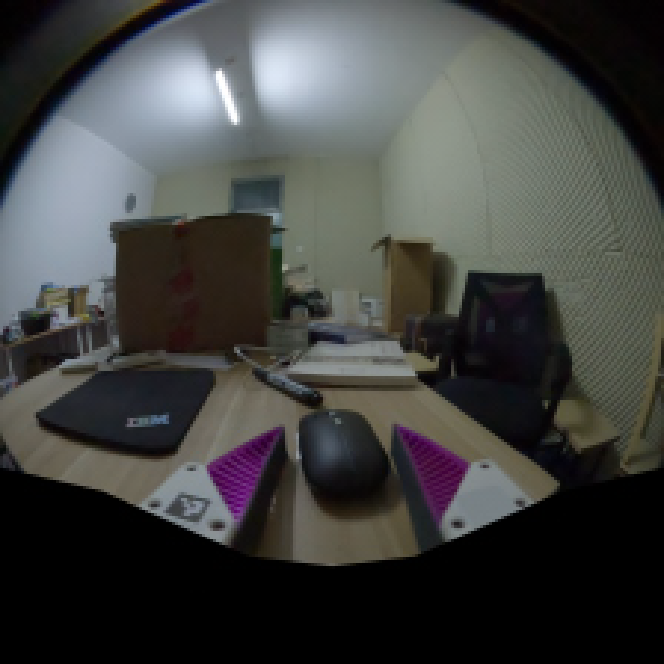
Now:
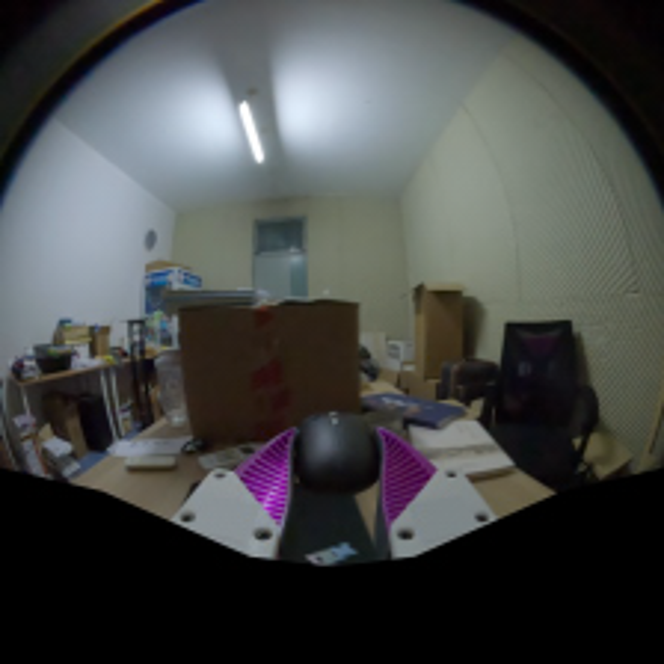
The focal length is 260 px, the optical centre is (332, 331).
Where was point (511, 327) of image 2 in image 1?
[473, 276]
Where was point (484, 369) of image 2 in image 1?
[449, 321]
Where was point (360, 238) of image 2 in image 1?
[336, 197]
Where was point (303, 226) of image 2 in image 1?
[280, 185]
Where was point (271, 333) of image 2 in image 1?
[185, 246]
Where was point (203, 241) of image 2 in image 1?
[181, 202]
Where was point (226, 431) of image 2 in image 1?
[146, 343]
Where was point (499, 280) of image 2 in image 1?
[469, 234]
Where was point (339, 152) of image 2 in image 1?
[316, 113]
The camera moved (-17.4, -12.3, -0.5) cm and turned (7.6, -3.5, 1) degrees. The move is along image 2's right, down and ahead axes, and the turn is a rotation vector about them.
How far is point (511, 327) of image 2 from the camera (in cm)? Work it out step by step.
Same point in image 1: (473, 276)
Lens distortion: too large to triangulate
Estimated depth: about 118.3 cm
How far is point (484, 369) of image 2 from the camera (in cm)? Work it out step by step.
Same point in image 1: (449, 321)
Lens distortion: too large to triangulate
Estimated depth: about 158.5 cm
